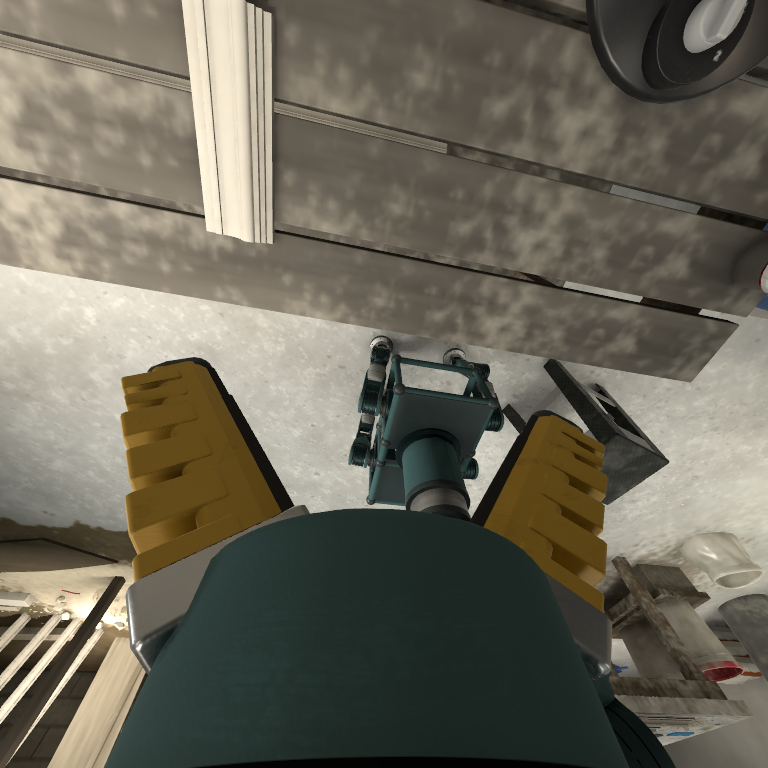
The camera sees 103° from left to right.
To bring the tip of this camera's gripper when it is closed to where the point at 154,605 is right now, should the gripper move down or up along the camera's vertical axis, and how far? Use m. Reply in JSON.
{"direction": "down", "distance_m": 0.018}

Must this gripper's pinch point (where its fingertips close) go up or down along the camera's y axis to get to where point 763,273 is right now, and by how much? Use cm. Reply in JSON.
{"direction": "up", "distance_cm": 13.8}

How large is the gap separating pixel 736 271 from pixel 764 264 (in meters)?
0.03

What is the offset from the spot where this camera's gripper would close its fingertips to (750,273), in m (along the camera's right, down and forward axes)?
(0.434, -0.143, 0.242)

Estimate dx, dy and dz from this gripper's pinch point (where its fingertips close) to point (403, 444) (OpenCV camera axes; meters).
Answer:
(0.061, 0.165, 0.780)

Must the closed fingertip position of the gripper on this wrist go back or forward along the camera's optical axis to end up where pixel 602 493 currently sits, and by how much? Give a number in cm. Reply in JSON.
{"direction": "back", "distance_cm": 3.7}

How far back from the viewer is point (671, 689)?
1553mm

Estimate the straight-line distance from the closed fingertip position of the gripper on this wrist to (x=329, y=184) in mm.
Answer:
313

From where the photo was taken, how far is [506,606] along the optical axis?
38 mm

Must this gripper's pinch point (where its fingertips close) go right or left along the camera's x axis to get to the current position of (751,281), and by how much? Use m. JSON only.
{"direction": "right", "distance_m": 0.439}

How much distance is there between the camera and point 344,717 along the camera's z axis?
0.03 meters

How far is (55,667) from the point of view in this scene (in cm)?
180.9

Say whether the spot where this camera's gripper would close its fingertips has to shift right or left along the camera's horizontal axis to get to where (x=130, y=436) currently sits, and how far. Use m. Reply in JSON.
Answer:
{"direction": "left", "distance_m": 0.054}

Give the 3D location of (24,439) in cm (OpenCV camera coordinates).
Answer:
(-180.1, 27.8, 153.0)

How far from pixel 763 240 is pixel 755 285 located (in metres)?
0.05

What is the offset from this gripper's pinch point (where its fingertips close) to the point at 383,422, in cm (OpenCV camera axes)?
(0.2, 11.1, 86.2)

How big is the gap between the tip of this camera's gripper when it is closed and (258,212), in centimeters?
31.4

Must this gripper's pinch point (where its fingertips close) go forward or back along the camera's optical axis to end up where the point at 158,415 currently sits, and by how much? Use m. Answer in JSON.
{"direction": "back", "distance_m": 0.043}

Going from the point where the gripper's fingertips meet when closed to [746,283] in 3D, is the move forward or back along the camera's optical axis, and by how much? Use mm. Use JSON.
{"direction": "forward", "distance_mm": 252}
